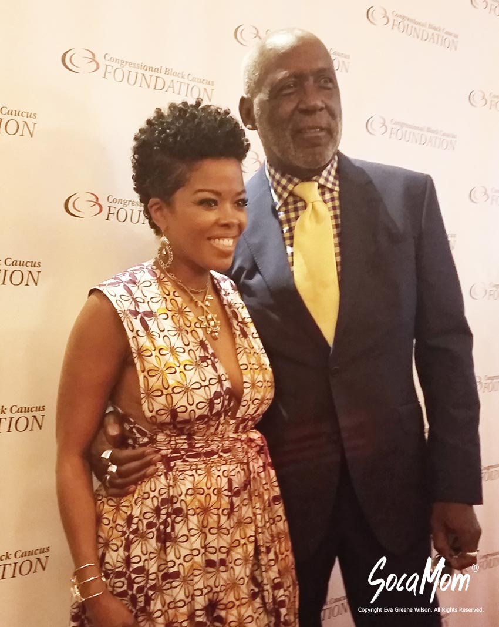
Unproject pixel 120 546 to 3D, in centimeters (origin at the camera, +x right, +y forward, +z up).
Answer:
(-26, 115, -46)

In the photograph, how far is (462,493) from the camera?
1294 mm

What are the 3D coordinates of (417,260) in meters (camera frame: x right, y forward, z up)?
(0.39, 1.35, 0.12)

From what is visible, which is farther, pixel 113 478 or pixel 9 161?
pixel 9 161

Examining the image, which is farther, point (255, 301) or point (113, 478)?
point (255, 301)

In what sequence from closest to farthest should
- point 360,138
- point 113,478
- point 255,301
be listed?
point 113,478
point 255,301
point 360,138

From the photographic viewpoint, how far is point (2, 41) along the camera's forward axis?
4.72 ft

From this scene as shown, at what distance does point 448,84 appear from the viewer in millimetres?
2148

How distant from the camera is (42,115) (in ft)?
4.91

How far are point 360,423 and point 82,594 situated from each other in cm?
67

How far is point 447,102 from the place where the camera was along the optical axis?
2152 millimetres

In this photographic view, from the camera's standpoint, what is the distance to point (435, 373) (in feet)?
4.40

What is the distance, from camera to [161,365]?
115cm

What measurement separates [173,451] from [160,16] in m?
1.20

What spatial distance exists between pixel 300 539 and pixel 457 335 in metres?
0.59

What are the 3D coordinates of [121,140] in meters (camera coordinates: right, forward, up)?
(-0.35, 1.60, 0.48)

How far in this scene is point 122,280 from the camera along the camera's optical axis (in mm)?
1204

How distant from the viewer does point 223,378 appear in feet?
3.93

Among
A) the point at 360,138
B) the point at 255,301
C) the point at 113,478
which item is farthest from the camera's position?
the point at 360,138

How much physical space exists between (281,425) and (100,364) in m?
0.46

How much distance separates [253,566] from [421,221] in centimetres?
86

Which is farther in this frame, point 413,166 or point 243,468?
point 413,166

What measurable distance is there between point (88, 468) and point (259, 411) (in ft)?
1.23
